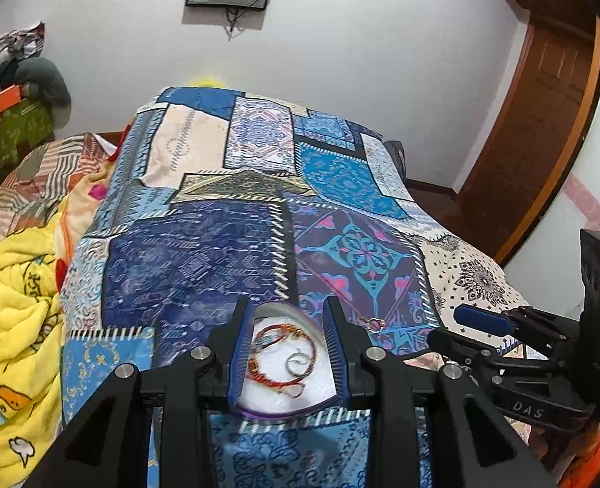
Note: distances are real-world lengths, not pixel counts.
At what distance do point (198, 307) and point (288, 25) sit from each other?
1379 millimetres

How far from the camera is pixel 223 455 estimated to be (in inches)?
5.24

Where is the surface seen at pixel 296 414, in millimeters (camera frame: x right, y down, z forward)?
(-1, 116, 149)

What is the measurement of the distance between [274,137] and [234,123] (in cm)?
10.9

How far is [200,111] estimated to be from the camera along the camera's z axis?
55.1cm

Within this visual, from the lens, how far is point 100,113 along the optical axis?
99.8 centimetres

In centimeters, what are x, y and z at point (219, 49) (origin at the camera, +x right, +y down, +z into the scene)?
(-39.6, -97.6, 98.7)

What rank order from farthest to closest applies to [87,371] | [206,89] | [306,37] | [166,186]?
[306,37] → [206,89] → [166,186] → [87,371]

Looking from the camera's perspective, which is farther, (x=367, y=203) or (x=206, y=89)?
(x=206, y=89)

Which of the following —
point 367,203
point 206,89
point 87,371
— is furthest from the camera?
point 206,89

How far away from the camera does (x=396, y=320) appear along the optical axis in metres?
0.286

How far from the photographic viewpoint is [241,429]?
0.497 ft

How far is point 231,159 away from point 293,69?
0.978 m

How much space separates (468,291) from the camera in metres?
0.318

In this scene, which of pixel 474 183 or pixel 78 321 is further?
pixel 474 183

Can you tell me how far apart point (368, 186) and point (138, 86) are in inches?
50.64

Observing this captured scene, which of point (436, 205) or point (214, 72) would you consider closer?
point (214, 72)

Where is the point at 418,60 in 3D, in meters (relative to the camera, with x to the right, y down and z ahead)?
(0.749, -1.122, 1.181)

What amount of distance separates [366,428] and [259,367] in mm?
109

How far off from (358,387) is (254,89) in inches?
57.10

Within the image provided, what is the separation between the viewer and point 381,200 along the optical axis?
599 millimetres

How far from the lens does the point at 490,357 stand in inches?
4.76

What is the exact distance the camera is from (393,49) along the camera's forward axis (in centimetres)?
112.3
